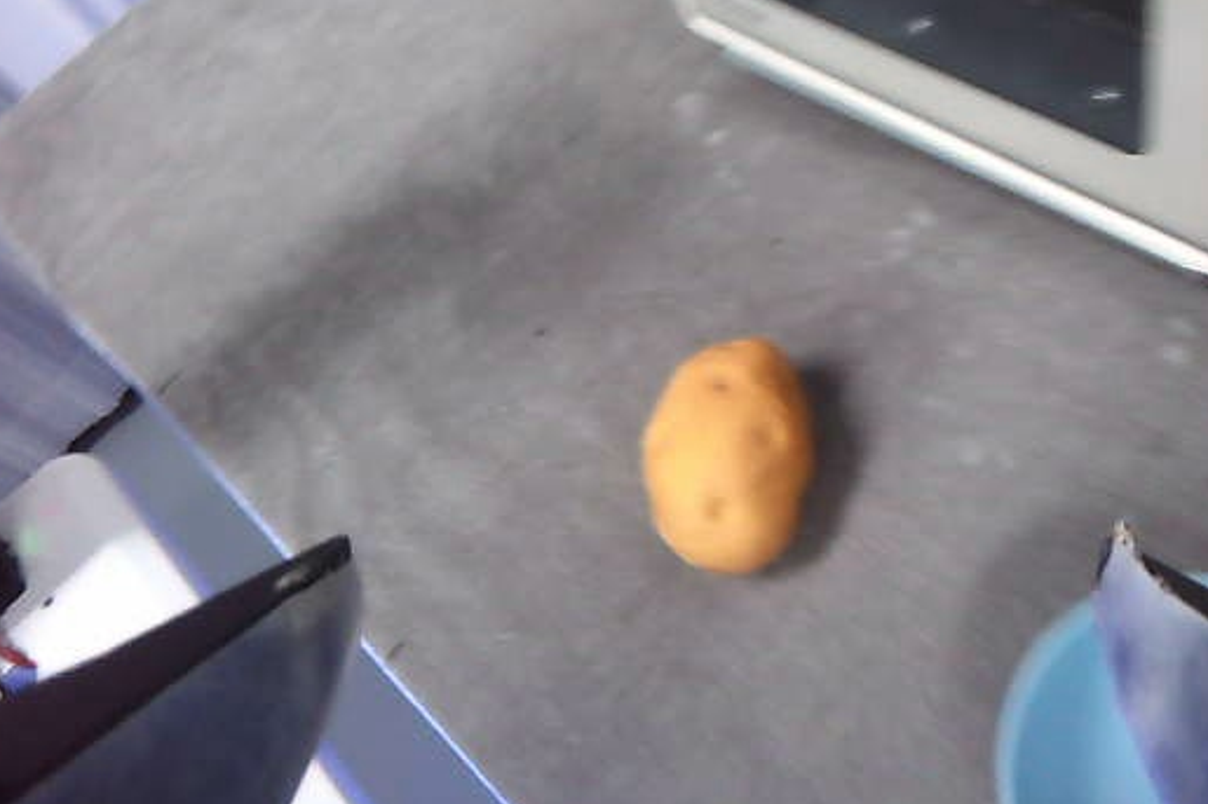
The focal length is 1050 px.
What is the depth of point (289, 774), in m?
0.078
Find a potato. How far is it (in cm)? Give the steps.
Location: (725, 446)
Edge pixels: (728, 343), (728, 570)
Span in the image = 570 − 343 = 227 px
Physical span ≈ 8.8 cm
Distance from the camera = focal length × physical span ÷ span in the image = 1050 × 8.8 ÷ 227 = 40.7 cm
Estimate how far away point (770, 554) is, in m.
0.398
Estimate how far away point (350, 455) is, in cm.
50.2
